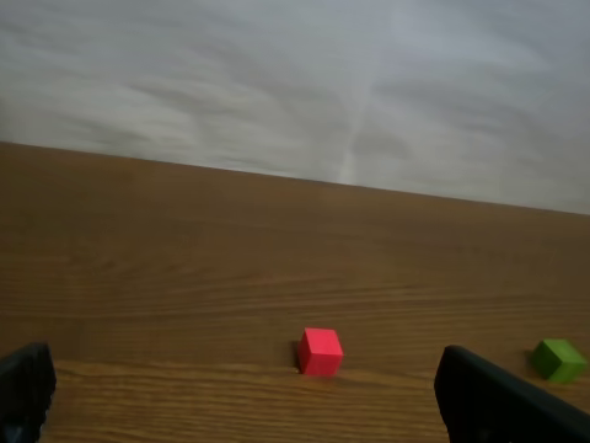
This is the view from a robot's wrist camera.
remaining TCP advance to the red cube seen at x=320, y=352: 15.9cm.
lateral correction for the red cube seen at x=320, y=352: Right.
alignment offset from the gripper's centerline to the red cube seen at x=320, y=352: Right 5.6cm and down 14.9cm.
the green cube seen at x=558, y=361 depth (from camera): 34.8cm.
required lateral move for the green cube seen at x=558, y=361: Right.
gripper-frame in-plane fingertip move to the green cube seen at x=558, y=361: Right 27.5cm and down 18.9cm.
